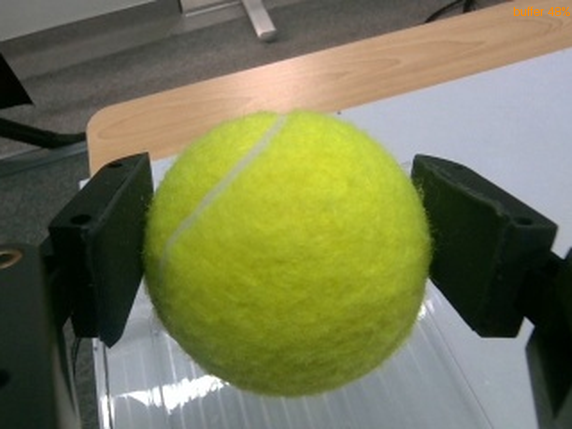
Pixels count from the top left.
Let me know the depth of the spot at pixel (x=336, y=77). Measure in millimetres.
359mm
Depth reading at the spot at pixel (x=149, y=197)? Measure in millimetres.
102mm
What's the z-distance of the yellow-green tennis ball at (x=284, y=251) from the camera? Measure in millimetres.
77mm
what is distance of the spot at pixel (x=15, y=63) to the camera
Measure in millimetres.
1392mm
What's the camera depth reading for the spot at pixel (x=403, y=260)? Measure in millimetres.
86mm
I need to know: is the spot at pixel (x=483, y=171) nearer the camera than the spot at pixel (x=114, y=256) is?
No
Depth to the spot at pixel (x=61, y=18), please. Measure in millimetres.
1432mm
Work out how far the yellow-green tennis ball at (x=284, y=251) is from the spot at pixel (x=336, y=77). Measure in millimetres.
315mm
